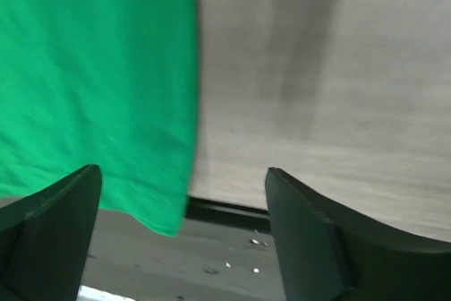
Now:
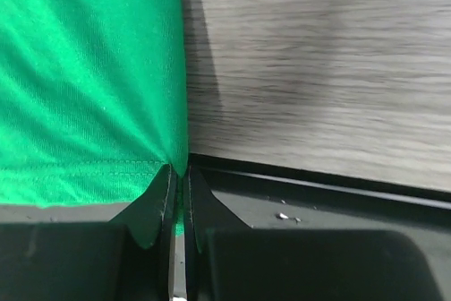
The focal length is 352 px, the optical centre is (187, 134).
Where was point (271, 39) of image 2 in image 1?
[261, 130]
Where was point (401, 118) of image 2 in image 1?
[337, 183]
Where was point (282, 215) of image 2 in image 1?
[254, 241]
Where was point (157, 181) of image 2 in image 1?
on the gripper
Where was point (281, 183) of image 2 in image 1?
[256, 219]
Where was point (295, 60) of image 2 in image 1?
[275, 144]
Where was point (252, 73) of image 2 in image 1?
[246, 148]
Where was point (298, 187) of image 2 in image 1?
[268, 222]
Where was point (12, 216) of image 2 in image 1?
hidden
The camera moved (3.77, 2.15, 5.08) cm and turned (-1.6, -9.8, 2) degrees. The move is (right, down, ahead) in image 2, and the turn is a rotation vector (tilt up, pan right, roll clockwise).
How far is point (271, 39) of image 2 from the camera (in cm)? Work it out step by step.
Match in image 1: (261, 130)
Lens distortion: small
Corrected for the turn = (261, 130) rotated by (1.6, 9.8, -2) degrees = (327, 116)
Disparity in y = 116 − 39 = 77 px
Pixels from centre = 116 − 134 = -18 px
Depth = (focal length × move down − pixels from centre × move ahead) ÷ disparity = (352 × 2.15 − (-18) × 5.08) ÷ 77 = (756.8 − (-91.44)) ÷ 77 = 848.24 ÷ 77 = 11.0 cm
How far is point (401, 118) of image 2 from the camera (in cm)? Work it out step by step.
Match in image 1: (337, 183)
Lens distortion: small
Corrected for the turn = (337, 183) rotated by (1.6, 9.8, -2) degrees = (416, 170)
Disparity in y = 170 − 118 = 52 px
Pixels from centre = 170 − 134 = 36 px
Depth = (focal length × move down − pixels from centre × move ahead) ÷ disparity = (352 × 2.15 − 36 × 5.08) ÷ 52 = (756.8 − 182.88) ÷ 52 = 573.92 ÷ 52 = 11.0 cm
